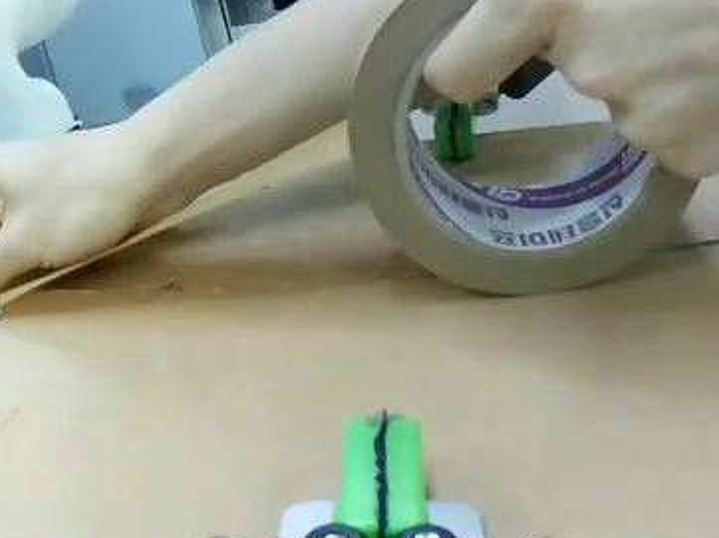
Input: Which one's nearer, the surface at (98, 527) or the tape roll at (523, 167)?
A. the surface at (98, 527)
B. the tape roll at (523, 167)
Output: A. the surface at (98, 527)
Input: the surface at (537, 278) further than 0.1m from cam
A. No
B. Yes
Output: B. Yes
Input: From the camera's point of view, is the surface at (445, 437) or the surface at (118, 80) farther away?
A. the surface at (445, 437)
B. the surface at (118, 80)
Output: B. the surface at (118, 80)
Input: How far does the surface at (326, 429) lie from the point of view of this shot?
A. 0.08m
B. 0.29m
C. 0.19m
D. 0.12m
Output: C. 0.19m
